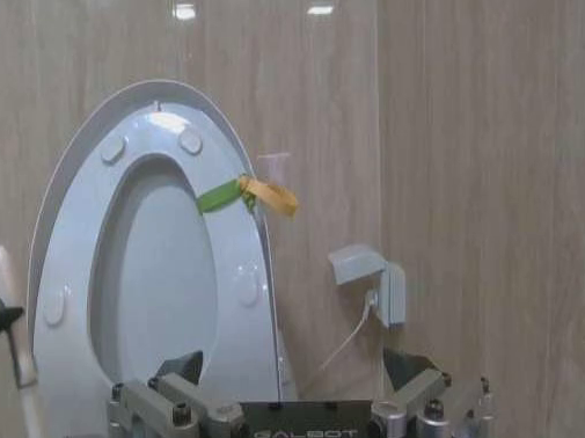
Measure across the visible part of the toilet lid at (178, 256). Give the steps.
Real size ≈ 36.8 cm
Edge pixels: (29, 285), (267, 240)
Size in pixels = √((267 - 29)² + (285 - 240)²) = 242 px
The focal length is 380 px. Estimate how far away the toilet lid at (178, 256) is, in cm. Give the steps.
Depth = focal length · real size / size in pixels = 380 · 36.8 / 242 = 57.8 cm
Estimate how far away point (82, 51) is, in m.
0.850
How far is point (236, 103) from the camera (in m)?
0.895
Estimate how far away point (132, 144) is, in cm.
61.5
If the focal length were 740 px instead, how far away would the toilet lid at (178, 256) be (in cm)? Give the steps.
Depth = focal length · real size / size in pixels = 740 · 36.8 / 242 = 112.5 cm
